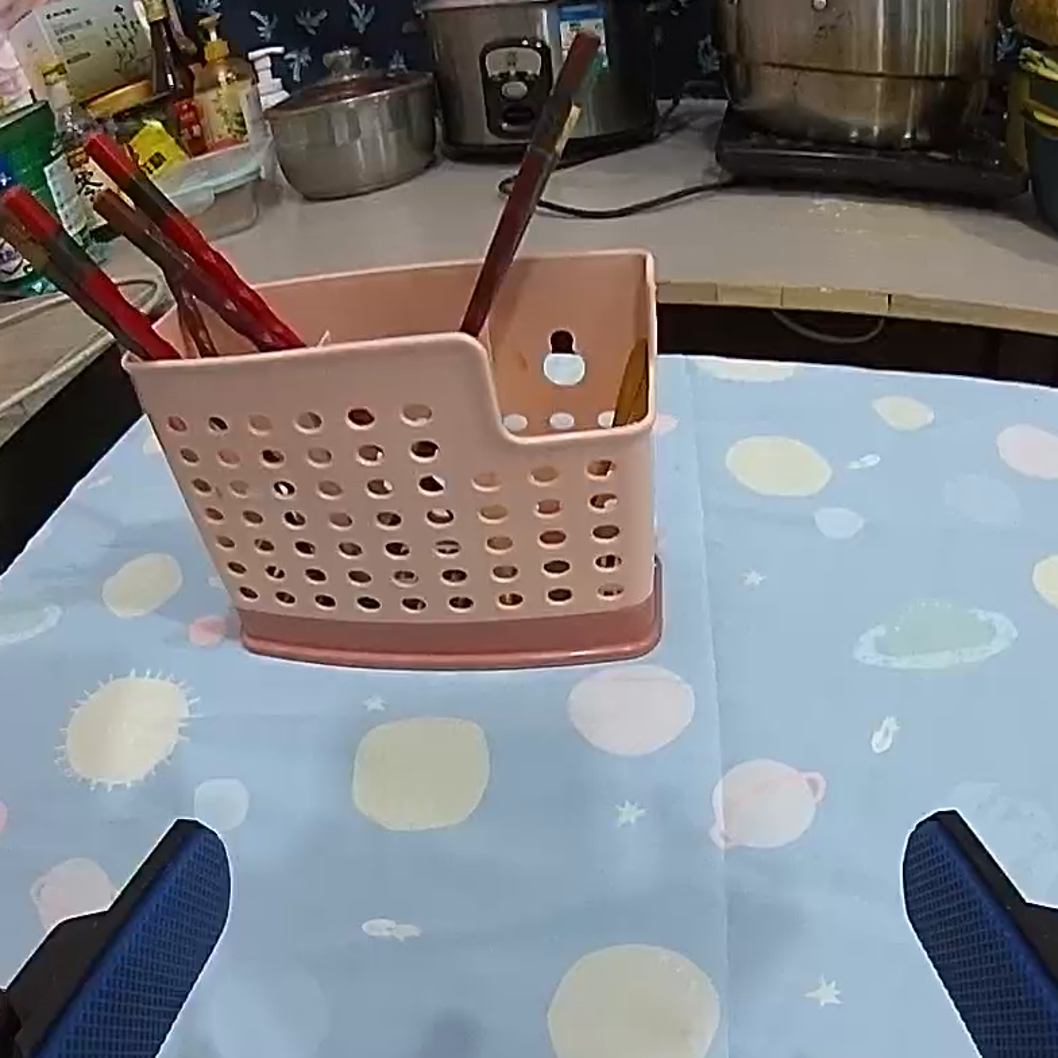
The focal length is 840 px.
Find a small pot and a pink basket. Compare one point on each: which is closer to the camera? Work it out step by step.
Small pot: at (356, 131), depth ≈ 73.5 cm
Pink basket: at (401, 497), depth ≈ 28.3 cm
Comparison: 28.3 < 73.5
Answer: pink basket
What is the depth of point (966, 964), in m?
0.09
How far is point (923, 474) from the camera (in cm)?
40.1
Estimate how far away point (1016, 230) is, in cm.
59.1
